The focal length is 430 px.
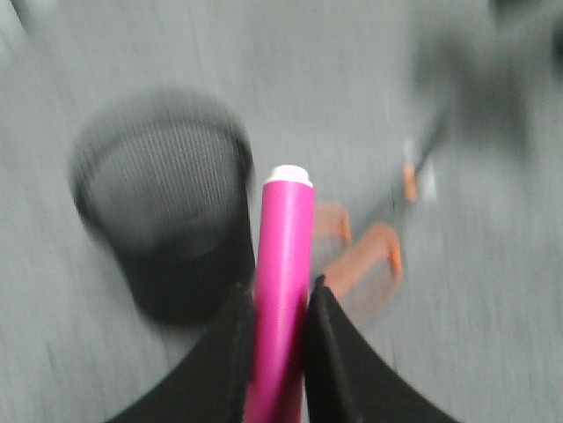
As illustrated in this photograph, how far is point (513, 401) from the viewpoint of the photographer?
0.246 metres

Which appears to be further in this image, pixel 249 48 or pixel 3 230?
pixel 249 48

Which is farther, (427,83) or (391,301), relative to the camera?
(427,83)

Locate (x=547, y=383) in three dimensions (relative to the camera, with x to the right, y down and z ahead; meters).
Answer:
(0.153, 0.109, 0.252)

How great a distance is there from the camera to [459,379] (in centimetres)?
25.4

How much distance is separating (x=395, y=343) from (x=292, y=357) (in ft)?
0.611

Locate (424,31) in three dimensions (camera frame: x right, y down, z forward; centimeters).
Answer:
(15.6, -17.9, 48.0)

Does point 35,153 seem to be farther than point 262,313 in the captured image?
Yes

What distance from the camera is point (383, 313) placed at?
0.277m

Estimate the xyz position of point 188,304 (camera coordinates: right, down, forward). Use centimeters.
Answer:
(-5.5, 6.4, 25.4)

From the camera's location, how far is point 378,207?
0.330 meters

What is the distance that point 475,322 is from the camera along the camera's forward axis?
274mm

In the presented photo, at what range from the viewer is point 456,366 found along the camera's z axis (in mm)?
258

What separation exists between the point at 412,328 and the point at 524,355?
66 millimetres

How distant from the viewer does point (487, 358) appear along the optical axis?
261 millimetres

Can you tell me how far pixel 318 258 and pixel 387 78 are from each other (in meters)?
0.219

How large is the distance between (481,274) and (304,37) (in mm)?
308

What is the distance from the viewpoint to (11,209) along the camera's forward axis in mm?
331

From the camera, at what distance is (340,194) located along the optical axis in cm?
34.0

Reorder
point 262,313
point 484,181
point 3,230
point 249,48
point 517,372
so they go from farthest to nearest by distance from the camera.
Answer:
point 249,48, point 484,181, point 3,230, point 517,372, point 262,313

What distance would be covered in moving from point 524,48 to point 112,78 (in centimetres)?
42.6

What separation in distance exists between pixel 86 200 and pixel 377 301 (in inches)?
7.25

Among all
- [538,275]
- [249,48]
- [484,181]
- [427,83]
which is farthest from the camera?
[249,48]
